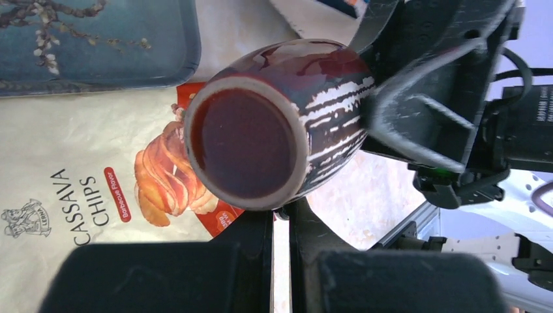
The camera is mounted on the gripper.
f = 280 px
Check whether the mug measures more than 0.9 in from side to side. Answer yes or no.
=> yes
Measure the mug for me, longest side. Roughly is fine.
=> 3 in
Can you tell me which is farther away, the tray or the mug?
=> the tray
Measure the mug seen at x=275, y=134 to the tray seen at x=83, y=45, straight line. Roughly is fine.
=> 10 in
